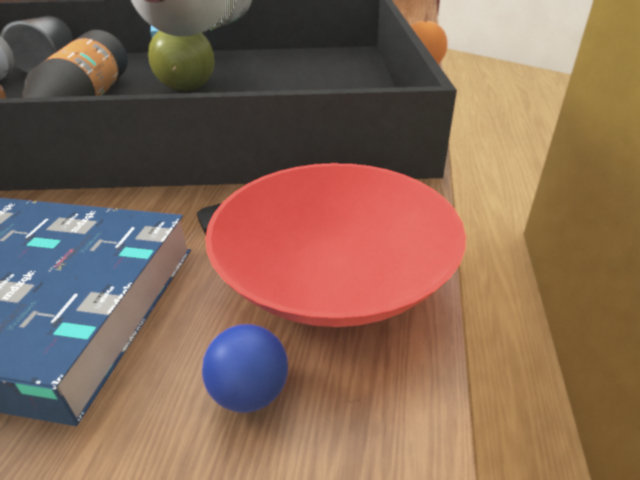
[request] How far is the ball at [245, 368] located from the cup at [34, 42] in cm? A rough figure will do. Don't use digits.
[reply] sixty-six centimetres
[request] How far is the point at [23, 321] located from the bowl at [335, 243] in cm? A rough figure will do. Don't use digits.
[reply] eighteen centimetres
[request] How far is the point at [478, 361] located from the point at [23, 220] in cm? A rough figure will do. Don't use digits.
[reply] ninety-three centimetres
[request] How far is the point at [207, 143] located from the point at [414, 166] in cm? A rough figure will do. Don't use digits.
[reply] seventeen centimetres
[request] How far is the point at [98, 179] located from the point at [125, 0] in cm? A rough figure will do. Don't use digits.
[reply] forty centimetres
[request] closer one? the cup at [34, 42] / the ball at [245, 368]
[reply] the ball
[request] Distance of the point at [478, 361] from the lens in cm? A rough figure will do. Don't use digits.
[reply] one hundred two centimetres
